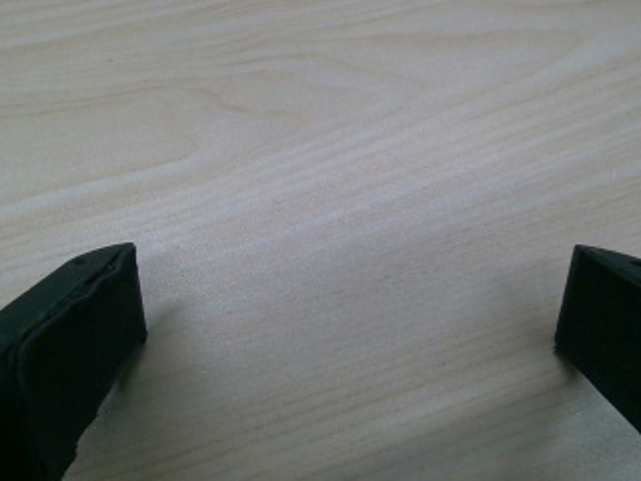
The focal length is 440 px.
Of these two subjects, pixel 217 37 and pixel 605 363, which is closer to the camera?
pixel 605 363

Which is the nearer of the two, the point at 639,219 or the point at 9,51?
the point at 639,219

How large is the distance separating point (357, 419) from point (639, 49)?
0.476 ft

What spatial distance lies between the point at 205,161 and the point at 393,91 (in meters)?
0.059

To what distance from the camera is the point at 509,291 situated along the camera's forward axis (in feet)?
0.338

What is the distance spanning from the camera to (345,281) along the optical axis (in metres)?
0.103

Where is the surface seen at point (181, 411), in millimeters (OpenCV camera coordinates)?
(-29, 36, 90)

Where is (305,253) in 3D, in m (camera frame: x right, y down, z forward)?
(-0.004, 0.003, 0.106)

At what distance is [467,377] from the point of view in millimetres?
94

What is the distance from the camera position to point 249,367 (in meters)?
0.094

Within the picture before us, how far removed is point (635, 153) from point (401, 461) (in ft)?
0.342

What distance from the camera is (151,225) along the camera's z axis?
109mm

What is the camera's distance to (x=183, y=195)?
11.3 cm

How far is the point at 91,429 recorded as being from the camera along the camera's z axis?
0.088 meters

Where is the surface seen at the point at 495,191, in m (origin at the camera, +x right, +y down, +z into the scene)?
(0.046, -0.013, 0.115)

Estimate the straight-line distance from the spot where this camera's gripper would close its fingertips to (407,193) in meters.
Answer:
0.024

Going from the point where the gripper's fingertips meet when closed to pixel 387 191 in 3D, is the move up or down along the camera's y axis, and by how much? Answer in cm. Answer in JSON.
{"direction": "up", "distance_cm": 1.9}

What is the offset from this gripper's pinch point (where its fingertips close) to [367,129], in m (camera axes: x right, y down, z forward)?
(0.006, -0.038, 0.011)

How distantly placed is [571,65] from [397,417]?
0.120 meters

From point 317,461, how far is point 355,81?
0.103 metres

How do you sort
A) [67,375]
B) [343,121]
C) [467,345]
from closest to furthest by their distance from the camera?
[67,375] < [467,345] < [343,121]

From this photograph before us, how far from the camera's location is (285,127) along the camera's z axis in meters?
0.123

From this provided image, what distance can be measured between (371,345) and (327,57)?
0.296 ft

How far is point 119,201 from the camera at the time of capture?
0.367 feet

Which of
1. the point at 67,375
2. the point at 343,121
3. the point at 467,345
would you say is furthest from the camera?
the point at 343,121

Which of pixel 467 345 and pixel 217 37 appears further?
pixel 217 37

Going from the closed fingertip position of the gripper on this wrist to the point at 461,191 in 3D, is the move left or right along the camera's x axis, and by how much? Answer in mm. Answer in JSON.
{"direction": "right", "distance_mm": 30}
